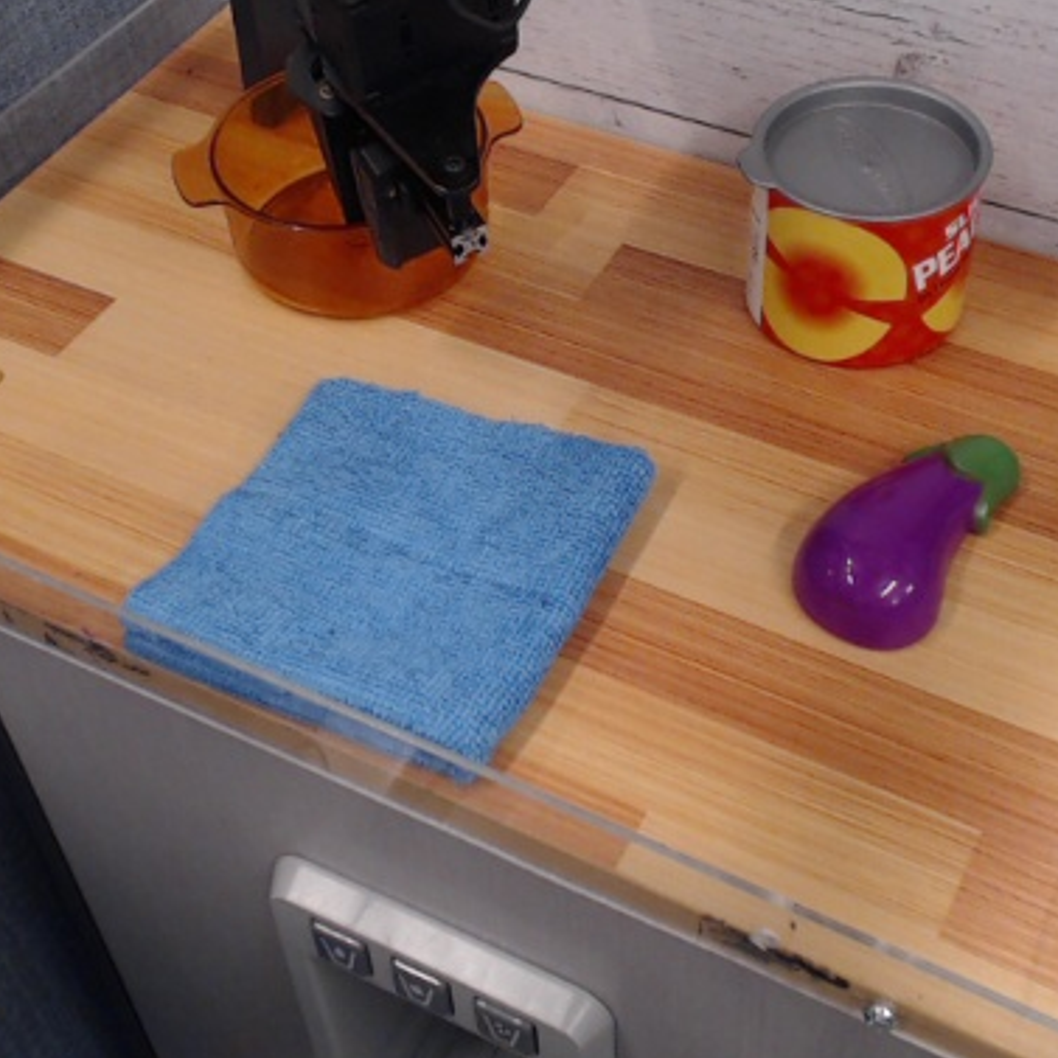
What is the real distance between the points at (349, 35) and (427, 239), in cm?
7.8
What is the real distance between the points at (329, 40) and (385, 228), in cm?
5.2
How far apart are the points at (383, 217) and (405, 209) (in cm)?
0.6
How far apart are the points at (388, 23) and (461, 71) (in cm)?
2.6
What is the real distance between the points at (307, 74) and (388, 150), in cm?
3.9
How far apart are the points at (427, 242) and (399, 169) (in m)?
0.04
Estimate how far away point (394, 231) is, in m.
0.46
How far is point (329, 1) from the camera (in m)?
0.41
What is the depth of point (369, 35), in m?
0.42
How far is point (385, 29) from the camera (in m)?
0.42
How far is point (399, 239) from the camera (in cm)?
46.1
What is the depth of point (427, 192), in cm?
43.9
